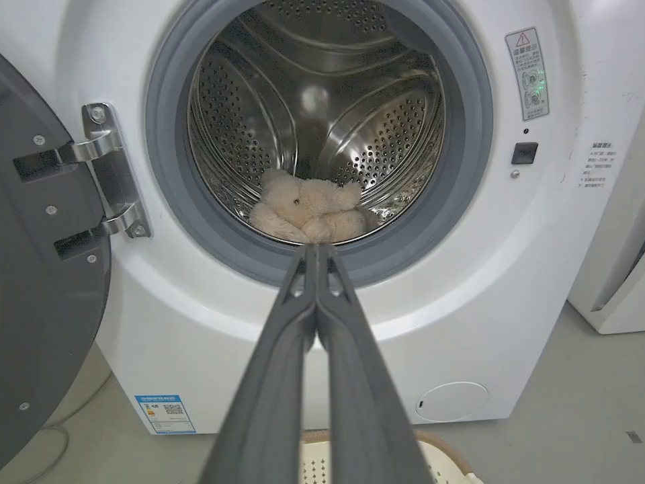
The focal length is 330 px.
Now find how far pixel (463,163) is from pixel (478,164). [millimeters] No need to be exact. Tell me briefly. It's about 15 millimeters.
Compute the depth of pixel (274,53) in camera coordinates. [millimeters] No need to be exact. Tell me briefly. About 605 millimeters.
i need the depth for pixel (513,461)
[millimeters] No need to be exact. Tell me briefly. 523 millimeters.
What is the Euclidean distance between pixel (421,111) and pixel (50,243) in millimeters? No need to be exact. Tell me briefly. ~628 millimeters
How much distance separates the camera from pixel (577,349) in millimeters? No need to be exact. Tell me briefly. It's about 702 millimeters away.
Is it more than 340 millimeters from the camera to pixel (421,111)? Yes.
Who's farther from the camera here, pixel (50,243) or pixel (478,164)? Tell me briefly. Pixel (478,164) is further away.
